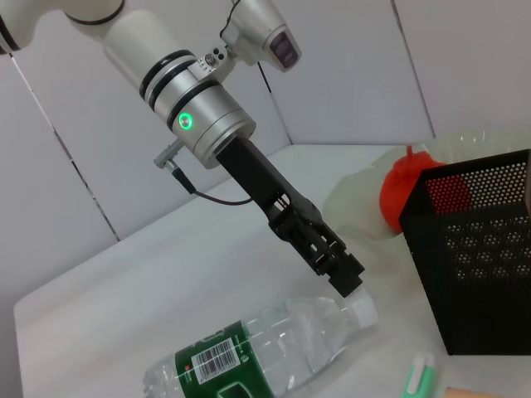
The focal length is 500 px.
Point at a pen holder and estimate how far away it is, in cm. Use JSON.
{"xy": [465, 221], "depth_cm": 29.1}
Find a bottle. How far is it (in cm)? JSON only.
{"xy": [271, 351], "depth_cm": 36.8}
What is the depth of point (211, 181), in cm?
100.6
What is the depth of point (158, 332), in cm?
54.3
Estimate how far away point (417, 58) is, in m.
0.659
